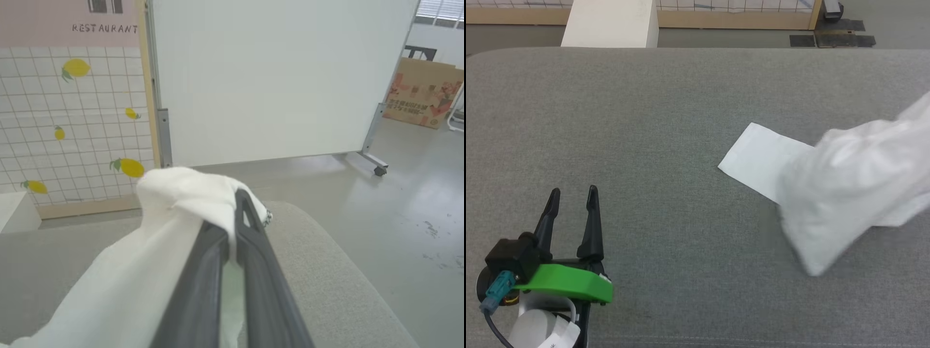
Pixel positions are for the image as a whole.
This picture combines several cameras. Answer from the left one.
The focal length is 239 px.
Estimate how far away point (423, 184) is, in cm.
132.2
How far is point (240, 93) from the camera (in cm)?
101.7
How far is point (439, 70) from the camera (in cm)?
181.0
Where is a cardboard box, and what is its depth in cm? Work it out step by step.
Pixel: (426, 91)
Edge pixels: (418, 125), (433, 62)
Apparent size = sqrt((433 - 418)^2 + (125 - 62)^2) = 65 px
Real size ≈ 50.9 cm
Distance = focal length * real size / apparent size = 239 * 50.9 / 65 = 187.2 cm
